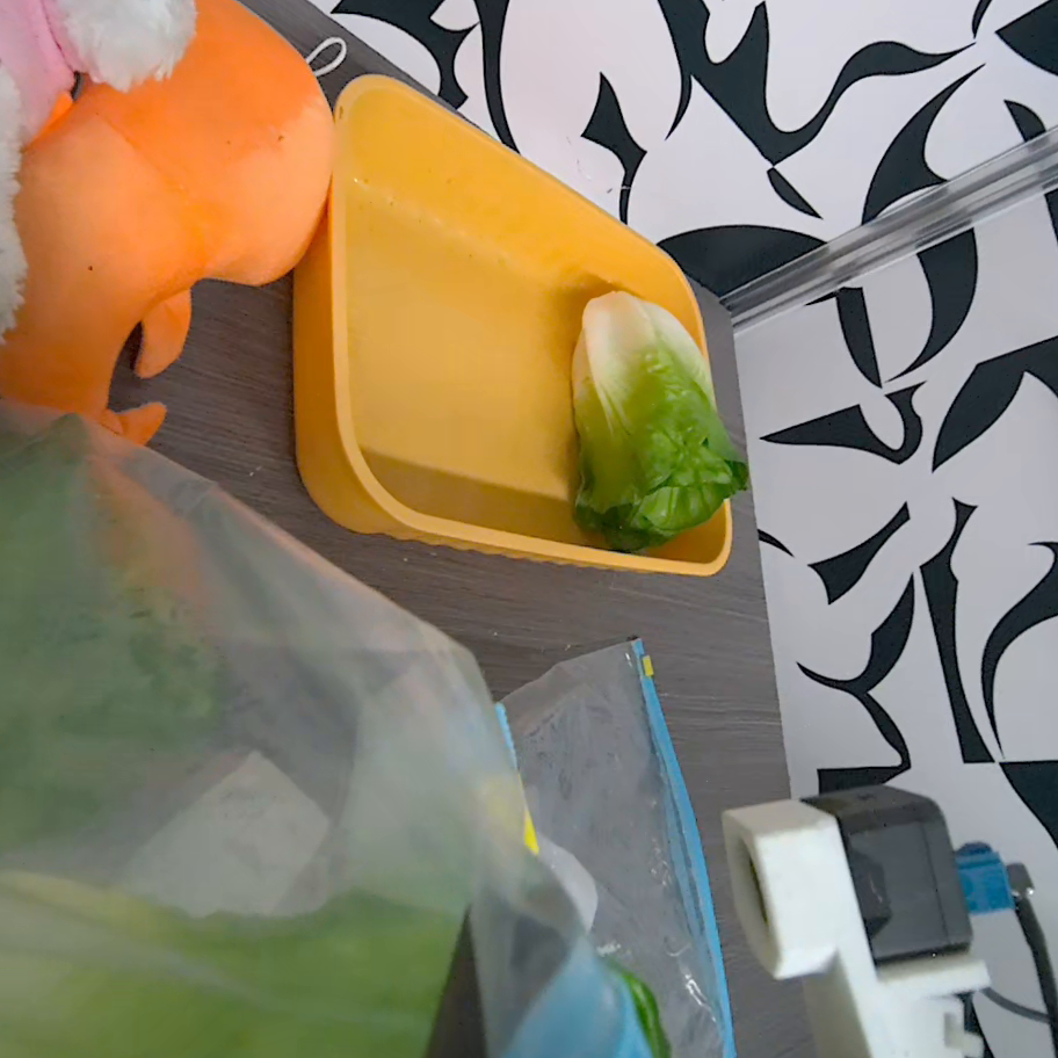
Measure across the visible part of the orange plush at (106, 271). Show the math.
True span ≈ 18.9 cm
Edges: (3, 395), (292, 49)
Span in the image = √((292 − 3)² + (395 − 49)²) = 451 px
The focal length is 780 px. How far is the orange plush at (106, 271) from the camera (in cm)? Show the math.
Distance from the camera = focal length × true span / span in the image = 780 × 18.9 / 451 = 32.7 cm
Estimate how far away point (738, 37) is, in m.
0.584
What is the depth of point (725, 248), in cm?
81.5
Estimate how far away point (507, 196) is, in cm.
52.1
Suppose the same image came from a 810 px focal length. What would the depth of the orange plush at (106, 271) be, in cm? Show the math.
Distance from the camera = focal length × true span / span in the image = 810 × 18.9 / 451 = 33.9 cm
